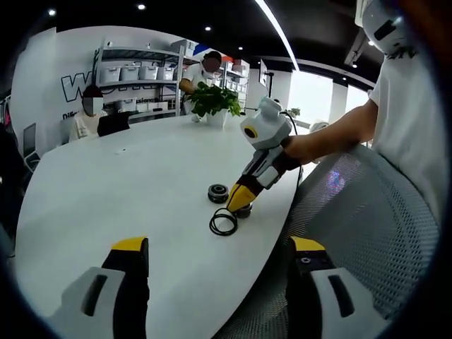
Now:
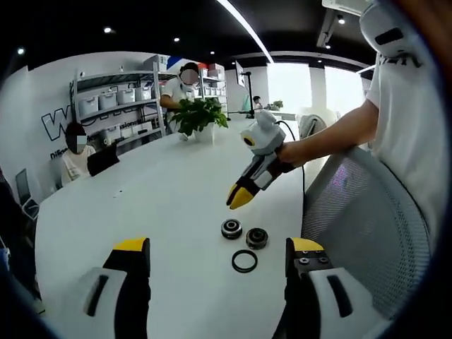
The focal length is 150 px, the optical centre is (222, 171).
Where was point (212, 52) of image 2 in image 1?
[240, 48]
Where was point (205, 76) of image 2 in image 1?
[229, 70]
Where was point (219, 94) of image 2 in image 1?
[240, 90]
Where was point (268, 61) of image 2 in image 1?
[294, 68]
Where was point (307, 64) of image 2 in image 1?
[332, 79]
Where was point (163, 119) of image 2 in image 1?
[180, 101]
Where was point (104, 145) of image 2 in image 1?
[118, 112]
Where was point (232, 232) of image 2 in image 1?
[218, 194]
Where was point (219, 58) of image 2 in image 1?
[247, 55]
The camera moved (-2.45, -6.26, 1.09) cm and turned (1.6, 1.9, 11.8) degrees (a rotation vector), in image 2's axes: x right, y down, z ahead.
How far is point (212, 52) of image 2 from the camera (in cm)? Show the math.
In image 1: (240, 48)
Lens distortion: too large to triangulate
Depth: about 359.4 cm
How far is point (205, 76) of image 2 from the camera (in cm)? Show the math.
In image 1: (229, 70)
Lens distortion: too large to triangulate
Depth: about 348.1 cm
